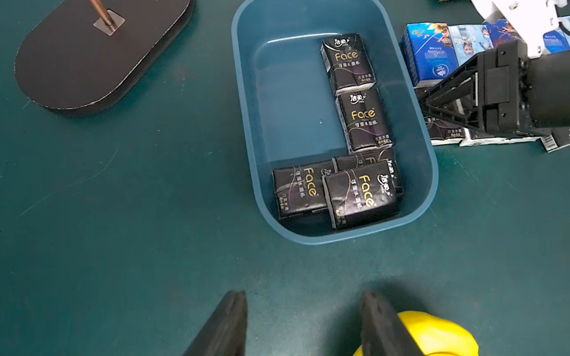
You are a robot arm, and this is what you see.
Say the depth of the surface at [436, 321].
9.3 inches

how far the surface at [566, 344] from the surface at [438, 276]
5.2 inches

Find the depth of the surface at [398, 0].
14.3 inches

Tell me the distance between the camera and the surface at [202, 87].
13.0 inches

